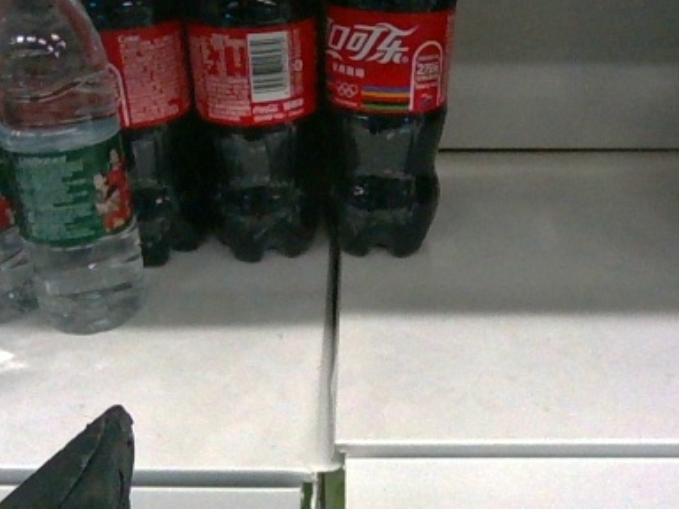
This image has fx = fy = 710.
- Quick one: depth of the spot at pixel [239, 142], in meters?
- 0.436 meters, roughly.
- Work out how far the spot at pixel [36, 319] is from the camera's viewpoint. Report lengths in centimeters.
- That's 42.7 centimeters.
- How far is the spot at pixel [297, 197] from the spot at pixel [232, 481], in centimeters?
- I get 20.3 centimeters.
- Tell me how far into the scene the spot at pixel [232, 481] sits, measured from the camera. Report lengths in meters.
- The spot at pixel [232, 481] sits about 0.331 meters away.
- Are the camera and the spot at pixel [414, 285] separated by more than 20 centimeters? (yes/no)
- yes
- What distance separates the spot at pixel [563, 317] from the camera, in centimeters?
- It's about 41.6 centimeters away.
